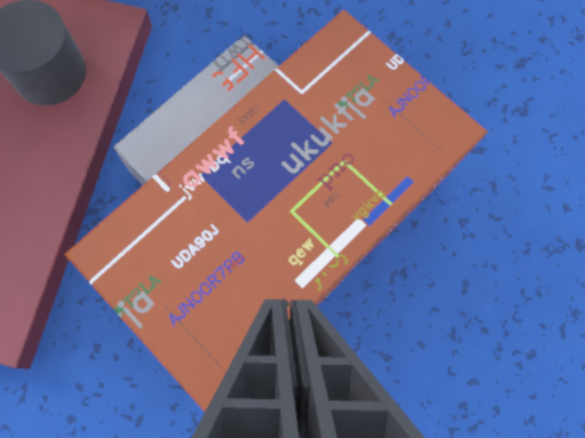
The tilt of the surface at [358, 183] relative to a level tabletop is 0°.
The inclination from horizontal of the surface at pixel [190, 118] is 0°.
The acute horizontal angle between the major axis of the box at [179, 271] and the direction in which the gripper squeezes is 45°.
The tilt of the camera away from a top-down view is 16°.
